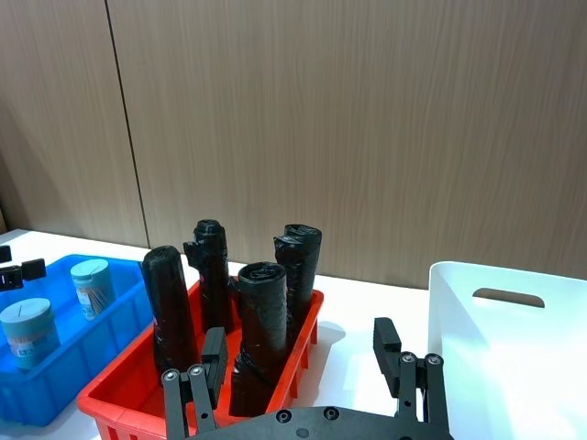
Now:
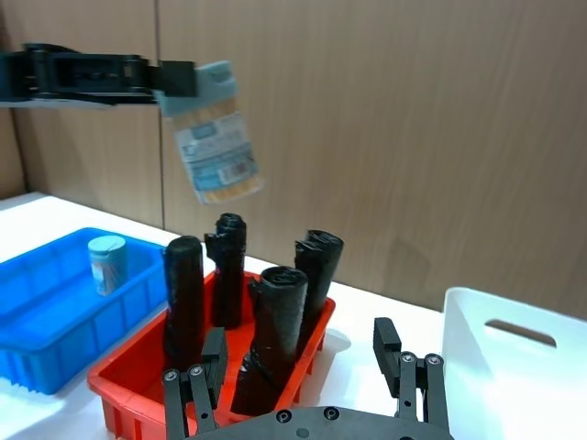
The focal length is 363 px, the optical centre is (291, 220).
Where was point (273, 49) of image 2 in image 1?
[230, 54]
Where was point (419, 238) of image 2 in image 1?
[400, 221]
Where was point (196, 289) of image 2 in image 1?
[179, 298]
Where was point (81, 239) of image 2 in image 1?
[64, 267]
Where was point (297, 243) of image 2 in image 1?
[275, 239]
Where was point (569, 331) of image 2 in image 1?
[556, 290]
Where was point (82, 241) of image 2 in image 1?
[65, 269]
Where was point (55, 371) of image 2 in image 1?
[47, 402]
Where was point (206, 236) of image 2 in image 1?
[186, 244]
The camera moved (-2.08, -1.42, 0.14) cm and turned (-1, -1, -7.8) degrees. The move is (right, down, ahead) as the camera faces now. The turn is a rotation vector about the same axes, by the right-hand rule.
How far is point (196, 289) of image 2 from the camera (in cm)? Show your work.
Match in image 1: (179, 298)
Lens distortion: small
Corrected for the turn = (179, 298) rotated by (1, 1, 7.8) degrees = (177, 276)
Parallax in x = 177 - 196 = -19 px
Pixels from centre = 177 - 291 = -114 px
Depth = (focal length × move right - pixels from centre × move ahead) / parallax = (363 × (-2.08) - (-114) × 0.14) / (-19) = (-755.04 - (-15.96)) / (-19) = -739.08 / (-19) = 38.9 cm
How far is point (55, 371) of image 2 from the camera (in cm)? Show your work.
Match in image 1: (47, 402)
Lens distortion: small
Corrected for the turn = (47, 402) rotated by (1, 1, 7.8) degrees = (36, 358)
Parallax in x = 36 - 55 = -19 px
Pixels from centre = 36 - 291 = -255 px
Depth = (focal length × move right - pixels from centre × move ahead) / parallax = (363 × (-2.08) - (-255) × 0.14) / (-19) = (-755.04 - (-35.7)) / (-19) = -719.34 / (-19) = 37.9 cm
